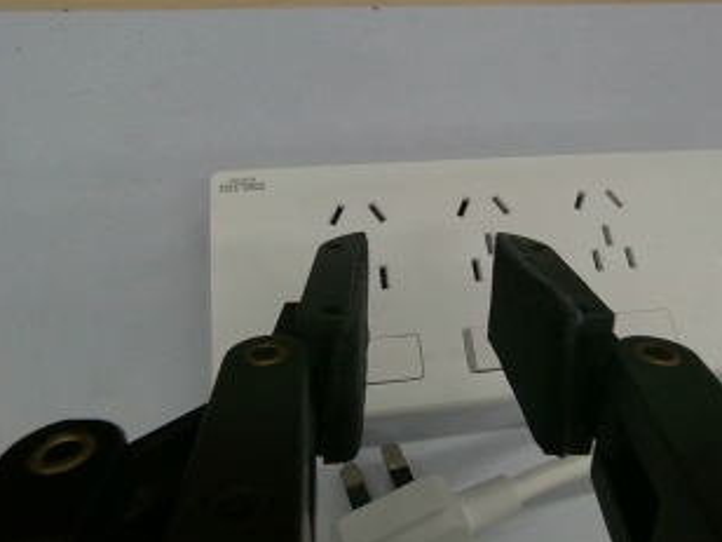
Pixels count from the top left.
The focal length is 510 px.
Query: The white power strip at pixel <434, 247> — depth (cm)?
Result: ~16.7 cm
Query: what is distance of the spot at pixel <605, 341> to the camera
In cm, please.
Result: ~7.8 cm
Query: How do the spot at pixel <652, 66> and the spot at pixel <195, 156> compare, which is closer to the camera?
Result: the spot at pixel <195, 156>
Query: Give an estimate of the distance between the white power strip at pixel <434, 247> and the spot at pixel <15, 259>. In cm, please.
Result: ~14.5 cm
Query: Report the depth value at the spot at pixel <26, 428>. In cm, please.
Result: ~16.4 cm
Query: What's the straight distance from the spot at pixel <266, 271> over to the spot at pixel <439, 205> (cm)?
Result: ~6.2 cm
Query: Looking at this photo, what's the depth of the spot at pixel <266, 271> (cm)?
Result: ~16.1 cm
Query: What depth does the camera see the spot at pixel <439, 205> at (cm)?
Result: ~17.2 cm
